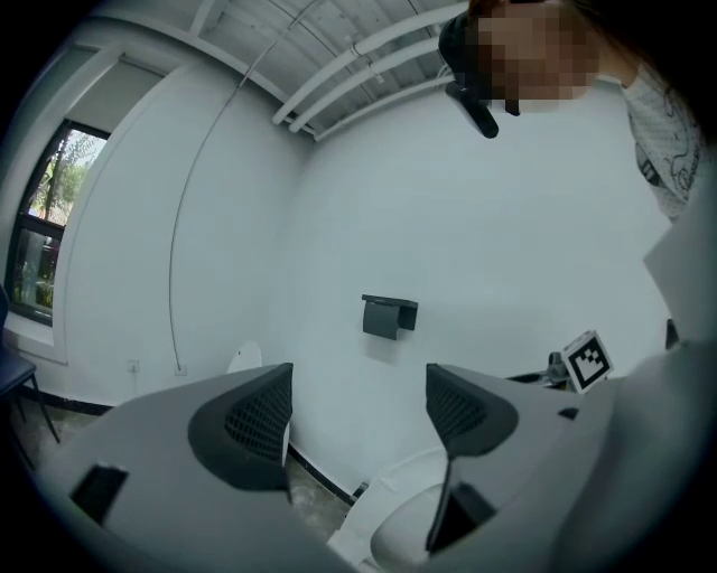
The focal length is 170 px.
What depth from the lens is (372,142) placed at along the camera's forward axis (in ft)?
3.065

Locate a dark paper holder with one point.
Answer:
(388, 313)

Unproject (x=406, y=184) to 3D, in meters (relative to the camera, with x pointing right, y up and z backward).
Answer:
(0.208, 0.479, -0.713)

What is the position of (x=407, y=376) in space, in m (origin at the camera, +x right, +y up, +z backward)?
(0.160, -0.321, -0.543)

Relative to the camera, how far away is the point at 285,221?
4.385 feet

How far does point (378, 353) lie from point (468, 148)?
3.206ft

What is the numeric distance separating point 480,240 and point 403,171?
51.5 centimetres

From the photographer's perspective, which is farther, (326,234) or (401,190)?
(326,234)

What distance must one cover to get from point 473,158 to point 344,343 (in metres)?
0.991

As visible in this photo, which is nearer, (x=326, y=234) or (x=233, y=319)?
(x=326, y=234)

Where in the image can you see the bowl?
(409, 526)

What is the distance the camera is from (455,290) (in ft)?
1.694

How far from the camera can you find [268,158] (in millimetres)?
1132

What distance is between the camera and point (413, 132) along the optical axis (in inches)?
29.63

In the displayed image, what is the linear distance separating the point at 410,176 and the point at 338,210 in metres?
0.444

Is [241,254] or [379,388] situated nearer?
[379,388]

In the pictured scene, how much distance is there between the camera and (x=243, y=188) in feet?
3.357

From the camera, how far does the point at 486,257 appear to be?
0.474 meters

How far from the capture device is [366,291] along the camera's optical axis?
28.16 inches
